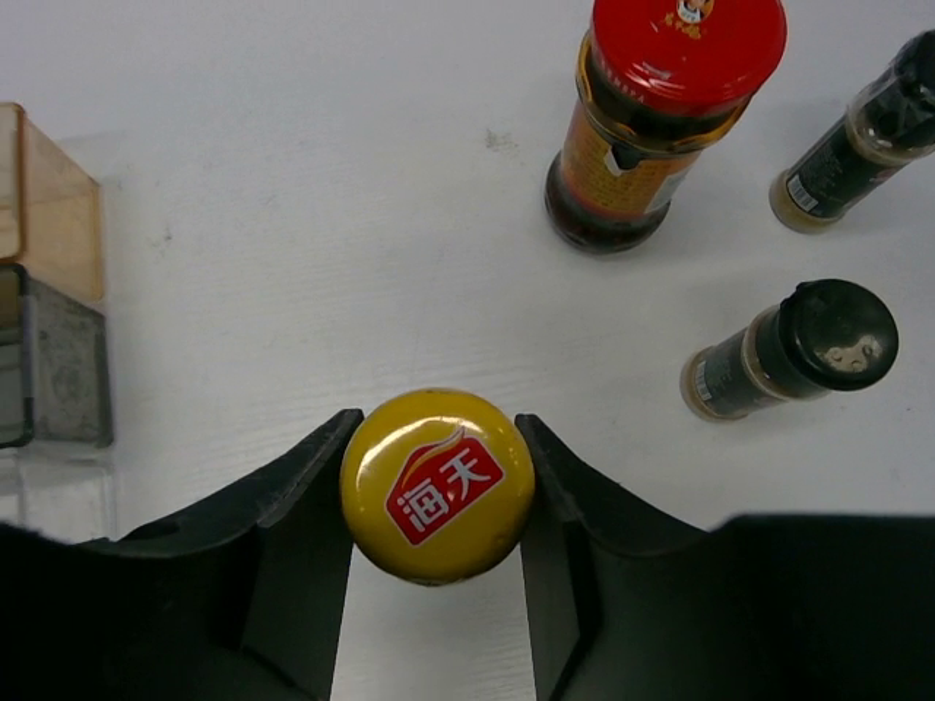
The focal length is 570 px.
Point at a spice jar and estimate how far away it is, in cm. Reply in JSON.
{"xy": [829, 339], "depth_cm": 19.4}
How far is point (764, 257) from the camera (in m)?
0.31
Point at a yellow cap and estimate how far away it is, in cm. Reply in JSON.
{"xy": [436, 470], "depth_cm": 10.1}
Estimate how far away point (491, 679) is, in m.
0.26
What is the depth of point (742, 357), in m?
0.23
